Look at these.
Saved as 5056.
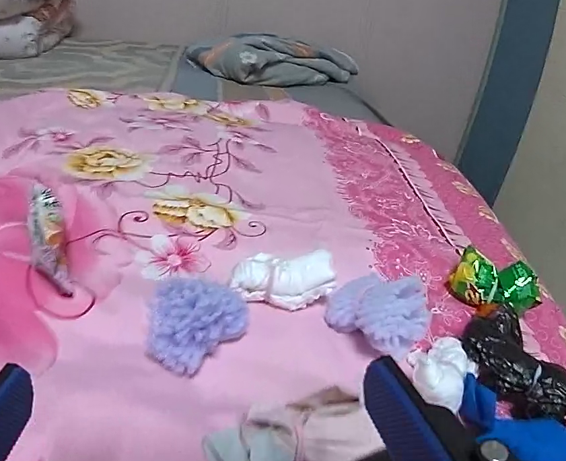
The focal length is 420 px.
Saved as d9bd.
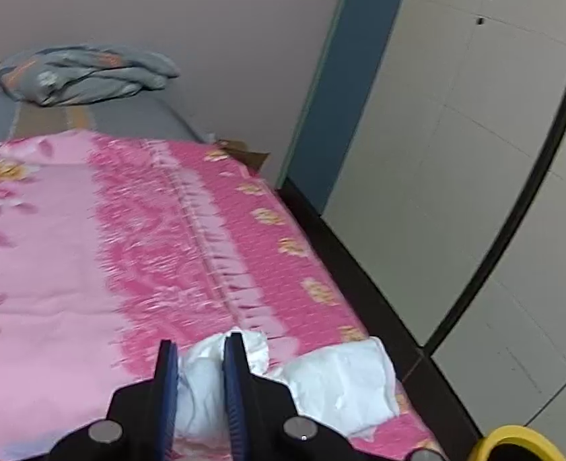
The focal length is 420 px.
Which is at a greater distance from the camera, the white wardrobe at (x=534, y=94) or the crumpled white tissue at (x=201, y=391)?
The white wardrobe.
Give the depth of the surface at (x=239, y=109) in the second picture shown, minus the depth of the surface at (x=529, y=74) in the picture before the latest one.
0.40 metres.
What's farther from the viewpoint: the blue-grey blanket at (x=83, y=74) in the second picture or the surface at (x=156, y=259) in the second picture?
The blue-grey blanket at (x=83, y=74) in the second picture.
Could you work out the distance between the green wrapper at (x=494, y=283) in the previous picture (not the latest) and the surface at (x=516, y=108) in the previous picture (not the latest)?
~1.41 metres.
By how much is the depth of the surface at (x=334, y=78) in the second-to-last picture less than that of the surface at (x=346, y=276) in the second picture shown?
0.21 metres.
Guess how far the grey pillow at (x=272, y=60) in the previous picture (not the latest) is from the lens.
~1.13 metres.
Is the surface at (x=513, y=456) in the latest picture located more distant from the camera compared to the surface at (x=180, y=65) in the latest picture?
No.
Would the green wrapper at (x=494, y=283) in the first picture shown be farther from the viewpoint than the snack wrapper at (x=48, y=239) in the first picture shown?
Yes.
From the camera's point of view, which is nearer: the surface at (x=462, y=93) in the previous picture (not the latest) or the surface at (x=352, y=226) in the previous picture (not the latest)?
The surface at (x=352, y=226) in the previous picture (not the latest).
